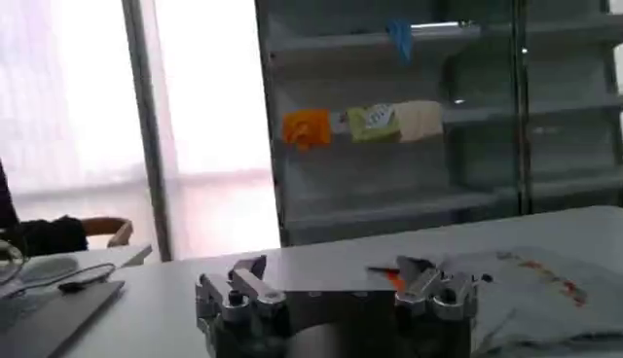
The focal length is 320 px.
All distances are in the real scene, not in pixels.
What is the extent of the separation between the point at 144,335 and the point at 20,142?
197.2cm

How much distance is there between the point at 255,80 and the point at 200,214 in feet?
2.658

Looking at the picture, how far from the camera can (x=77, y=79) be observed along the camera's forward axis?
173.9 cm

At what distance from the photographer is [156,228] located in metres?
1.806

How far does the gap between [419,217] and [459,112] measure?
570mm

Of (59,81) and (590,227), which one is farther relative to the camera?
(59,81)

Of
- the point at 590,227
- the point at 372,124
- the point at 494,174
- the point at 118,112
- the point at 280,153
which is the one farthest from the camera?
the point at 118,112

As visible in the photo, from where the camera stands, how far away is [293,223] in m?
1.260

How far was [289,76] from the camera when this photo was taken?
5.225ft

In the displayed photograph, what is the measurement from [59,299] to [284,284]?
0.372 m

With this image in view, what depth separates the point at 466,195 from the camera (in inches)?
56.42

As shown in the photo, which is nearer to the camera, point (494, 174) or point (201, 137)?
point (494, 174)

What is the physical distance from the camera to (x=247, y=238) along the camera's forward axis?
183.1 centimetres

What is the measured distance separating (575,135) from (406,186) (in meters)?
0.914

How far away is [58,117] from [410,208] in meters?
1.906

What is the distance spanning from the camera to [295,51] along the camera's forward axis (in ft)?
4.239

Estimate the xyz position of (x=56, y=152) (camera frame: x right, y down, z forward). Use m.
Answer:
(-1.422, -0.171, 1.770)

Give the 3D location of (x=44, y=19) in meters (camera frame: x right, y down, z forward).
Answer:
(-1.426, -0.867, 1.699)

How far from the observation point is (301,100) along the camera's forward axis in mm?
1611

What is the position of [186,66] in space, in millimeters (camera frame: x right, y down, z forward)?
(-690, -636, 1747)

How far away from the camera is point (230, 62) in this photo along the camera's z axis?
174.3cm

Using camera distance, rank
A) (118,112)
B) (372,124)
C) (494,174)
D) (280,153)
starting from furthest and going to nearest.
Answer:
(118,112) → (280,153) → (494,174) → (372,124)

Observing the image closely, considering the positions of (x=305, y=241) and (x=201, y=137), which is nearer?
(x=305, y=241)
